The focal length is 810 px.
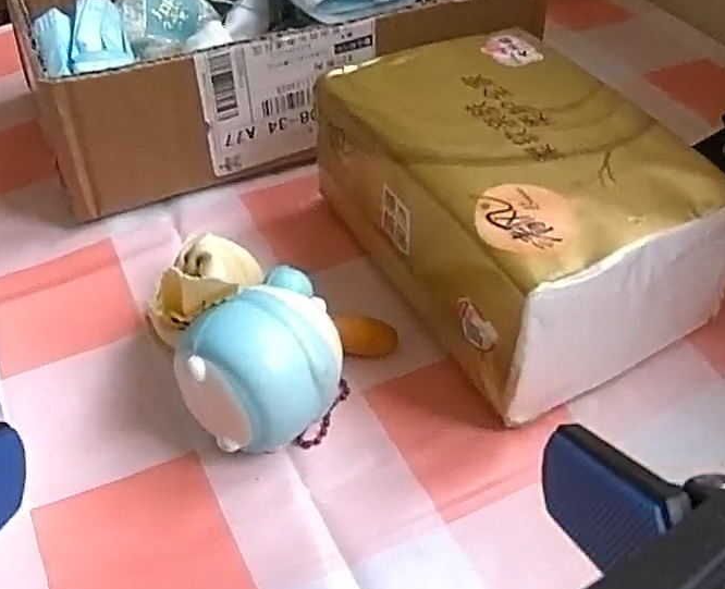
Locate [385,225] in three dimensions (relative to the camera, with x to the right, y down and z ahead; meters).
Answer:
(0.008, -0.023, 0.276)

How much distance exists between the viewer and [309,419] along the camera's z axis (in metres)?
0.23

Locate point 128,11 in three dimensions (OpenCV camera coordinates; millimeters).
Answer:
(-112, -137, 366)

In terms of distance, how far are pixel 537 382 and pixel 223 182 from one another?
0.17 metres

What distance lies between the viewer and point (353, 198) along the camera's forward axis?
0.971 feet

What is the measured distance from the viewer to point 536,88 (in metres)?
0.28

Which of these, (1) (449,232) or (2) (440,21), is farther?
(2) (440,21)

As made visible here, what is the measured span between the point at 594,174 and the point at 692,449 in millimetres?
92

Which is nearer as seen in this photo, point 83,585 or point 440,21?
point 83,585

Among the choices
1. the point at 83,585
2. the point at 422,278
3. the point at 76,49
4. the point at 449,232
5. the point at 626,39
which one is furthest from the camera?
the point at 626,39

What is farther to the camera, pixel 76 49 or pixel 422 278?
pixel 76 49

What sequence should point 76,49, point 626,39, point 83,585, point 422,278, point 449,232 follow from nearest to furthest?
point 83,585 < point 449,232 < point 422,278 < point 76,49 < point 626,39

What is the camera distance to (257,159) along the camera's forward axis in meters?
0.33

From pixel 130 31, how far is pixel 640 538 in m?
0.34

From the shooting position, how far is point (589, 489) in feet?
0.40

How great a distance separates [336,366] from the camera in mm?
232

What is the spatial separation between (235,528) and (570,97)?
0.596 ft

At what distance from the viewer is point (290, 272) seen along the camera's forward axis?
245 mm

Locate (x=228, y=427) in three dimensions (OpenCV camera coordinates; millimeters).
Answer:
(-37, 38, 225)

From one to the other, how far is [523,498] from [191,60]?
0.19 m

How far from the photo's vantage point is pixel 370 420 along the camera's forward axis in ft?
0.83

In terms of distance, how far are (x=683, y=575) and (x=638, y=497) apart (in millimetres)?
29

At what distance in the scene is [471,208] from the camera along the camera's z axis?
232 millimetres
